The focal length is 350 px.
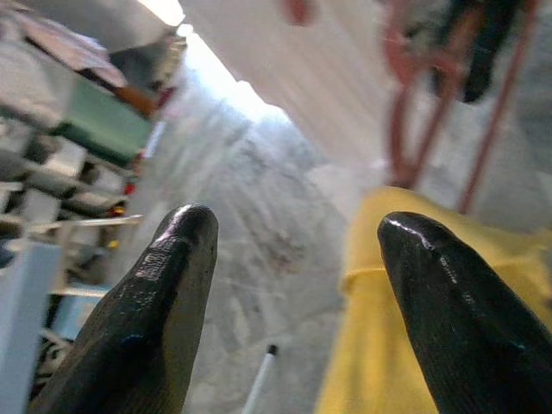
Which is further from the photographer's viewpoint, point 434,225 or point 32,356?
point 32,356

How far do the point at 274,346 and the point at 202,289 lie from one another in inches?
41.20

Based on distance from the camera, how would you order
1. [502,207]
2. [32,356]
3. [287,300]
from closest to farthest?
[32,356], [502,207], [287,300]

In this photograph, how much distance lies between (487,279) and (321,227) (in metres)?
1.057

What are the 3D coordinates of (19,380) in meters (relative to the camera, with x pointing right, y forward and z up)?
(-0.352, 0.475, -0.235)

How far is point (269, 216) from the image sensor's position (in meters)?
1.295

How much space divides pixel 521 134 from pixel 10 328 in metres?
1.138

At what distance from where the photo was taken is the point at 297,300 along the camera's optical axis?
107.0 centimetres

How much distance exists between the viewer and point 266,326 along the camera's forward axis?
1.112 metres

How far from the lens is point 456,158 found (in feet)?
3.097

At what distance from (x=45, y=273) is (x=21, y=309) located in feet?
0.241

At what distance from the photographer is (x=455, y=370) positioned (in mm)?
64

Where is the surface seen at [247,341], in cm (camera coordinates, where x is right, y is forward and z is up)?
(-10.1, 114.1, -43.7)

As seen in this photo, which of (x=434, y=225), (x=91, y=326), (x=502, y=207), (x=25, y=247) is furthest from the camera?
(x=502, y=207)

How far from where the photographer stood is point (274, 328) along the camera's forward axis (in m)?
1.088

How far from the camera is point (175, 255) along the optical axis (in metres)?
0.069

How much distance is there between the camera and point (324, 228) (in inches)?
43.60

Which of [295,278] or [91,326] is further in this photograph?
[295,278]

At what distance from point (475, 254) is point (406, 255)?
0.018m

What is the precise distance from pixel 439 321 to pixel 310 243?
1.053 m

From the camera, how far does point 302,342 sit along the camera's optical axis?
39.44 inches

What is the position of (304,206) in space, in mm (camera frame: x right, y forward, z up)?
(86, 1198, 3)

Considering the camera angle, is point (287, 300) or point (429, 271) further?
point (287, 300)
